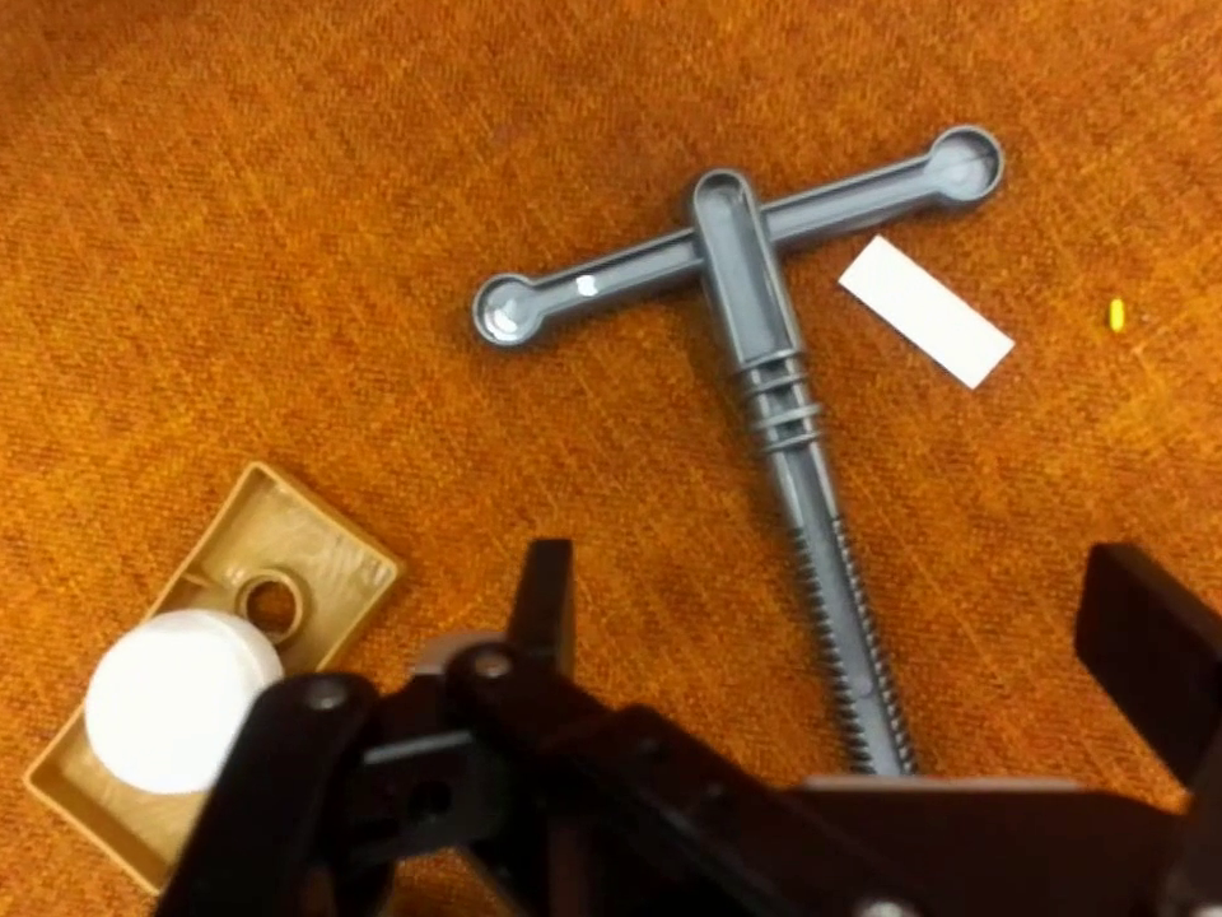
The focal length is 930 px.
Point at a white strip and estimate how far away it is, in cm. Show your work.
Location: (889, 282)
Endpoints: (857, 257), (994, 367)
Apparent size = √((994 - 857)² + (367 - 257)²) = 176 px
Actual size ≈ 3.6 cm
Distance from the camera = focal length × actual size / apparent size = 930 × 3.6 / 176 = 19.0 cm
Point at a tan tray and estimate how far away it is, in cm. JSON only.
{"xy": [288, 568], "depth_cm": 20.3}
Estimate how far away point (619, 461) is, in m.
0.200
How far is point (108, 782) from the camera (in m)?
0.204
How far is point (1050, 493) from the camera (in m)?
0.193
